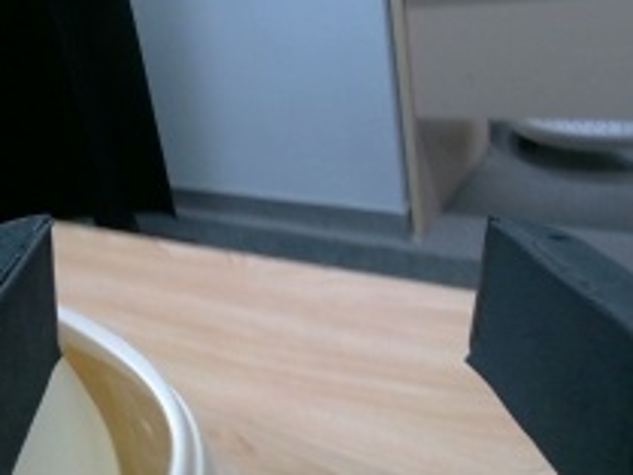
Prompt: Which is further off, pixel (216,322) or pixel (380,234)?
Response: Pixel (380,234) lies farther out.

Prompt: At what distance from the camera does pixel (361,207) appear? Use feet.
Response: Around 5.8 feet.

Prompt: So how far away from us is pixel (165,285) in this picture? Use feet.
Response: Close to 1.8 feet.

